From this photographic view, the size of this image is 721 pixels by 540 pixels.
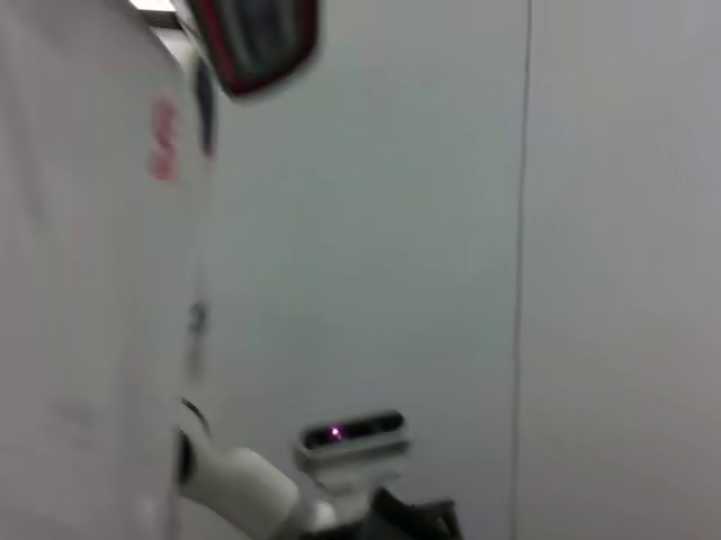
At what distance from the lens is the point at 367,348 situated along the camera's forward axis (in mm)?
793

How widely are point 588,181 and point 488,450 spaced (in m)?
0.340

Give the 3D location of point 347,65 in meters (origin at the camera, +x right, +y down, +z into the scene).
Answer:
(-0.023, -0.233, 0.774)

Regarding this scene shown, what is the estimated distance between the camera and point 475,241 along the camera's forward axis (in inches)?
31.52

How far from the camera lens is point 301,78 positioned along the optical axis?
30.32 inches

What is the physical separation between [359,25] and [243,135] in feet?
0.592

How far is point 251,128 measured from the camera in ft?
2.517

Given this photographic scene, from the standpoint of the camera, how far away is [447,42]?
2.571 ft

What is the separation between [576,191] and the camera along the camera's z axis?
809 millimetres

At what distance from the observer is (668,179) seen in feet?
2.690

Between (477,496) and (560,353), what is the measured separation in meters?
0.196

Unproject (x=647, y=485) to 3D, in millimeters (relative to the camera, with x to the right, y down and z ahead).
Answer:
(335, 257, 828)

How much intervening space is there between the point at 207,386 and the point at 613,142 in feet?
1.808

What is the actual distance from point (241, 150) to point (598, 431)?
1.753 feet

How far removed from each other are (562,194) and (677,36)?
23.0 centimetres

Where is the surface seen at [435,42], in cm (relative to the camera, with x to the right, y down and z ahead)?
(7.7, -26.2, 78.2)

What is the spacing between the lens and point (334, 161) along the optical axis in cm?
77.9

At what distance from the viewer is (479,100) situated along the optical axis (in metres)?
0.792
